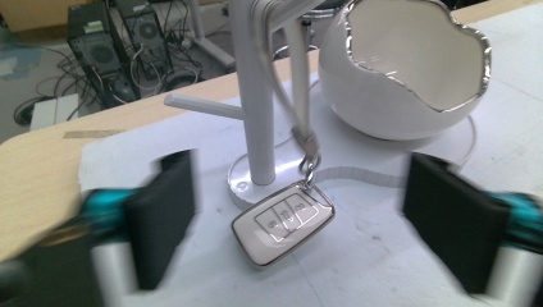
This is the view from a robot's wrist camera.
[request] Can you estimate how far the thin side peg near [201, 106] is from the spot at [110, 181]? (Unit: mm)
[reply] 148
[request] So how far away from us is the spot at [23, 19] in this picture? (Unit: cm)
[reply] 175.8
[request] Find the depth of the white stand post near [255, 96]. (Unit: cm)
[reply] 15.9
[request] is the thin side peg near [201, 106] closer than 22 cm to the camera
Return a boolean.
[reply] True
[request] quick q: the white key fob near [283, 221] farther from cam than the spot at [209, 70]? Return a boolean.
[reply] False
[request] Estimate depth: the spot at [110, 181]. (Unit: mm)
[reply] 245
